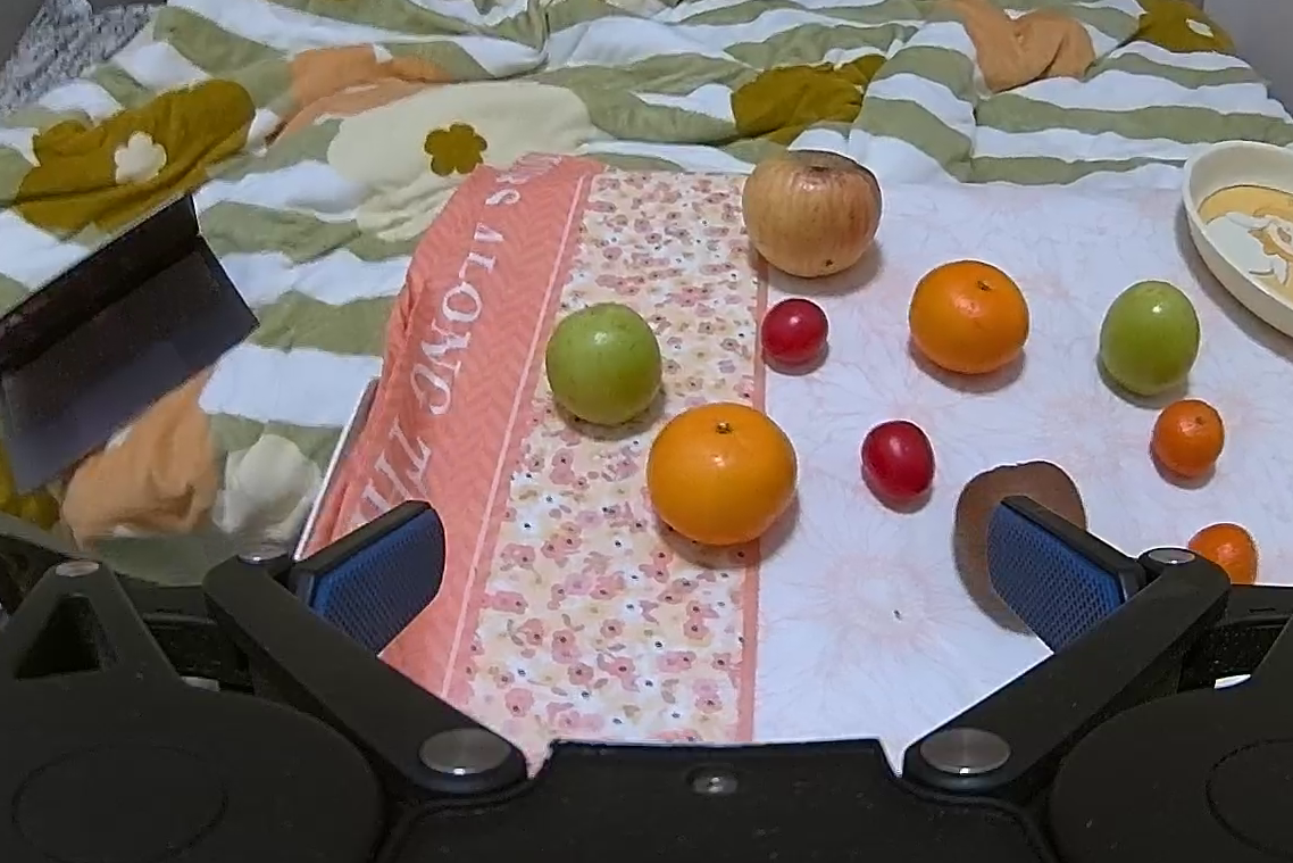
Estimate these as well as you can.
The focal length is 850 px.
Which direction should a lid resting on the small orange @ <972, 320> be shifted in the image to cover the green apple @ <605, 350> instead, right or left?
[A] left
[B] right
A
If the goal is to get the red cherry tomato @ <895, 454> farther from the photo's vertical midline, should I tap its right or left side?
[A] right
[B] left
B
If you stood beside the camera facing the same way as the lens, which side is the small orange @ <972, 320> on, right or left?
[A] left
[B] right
B
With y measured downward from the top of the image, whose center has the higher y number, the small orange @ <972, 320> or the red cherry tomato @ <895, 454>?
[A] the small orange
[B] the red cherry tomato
B
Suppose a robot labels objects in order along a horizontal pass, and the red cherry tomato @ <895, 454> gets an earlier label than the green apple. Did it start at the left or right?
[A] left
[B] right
B
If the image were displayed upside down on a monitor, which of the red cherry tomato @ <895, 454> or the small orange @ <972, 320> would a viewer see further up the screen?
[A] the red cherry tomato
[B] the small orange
A
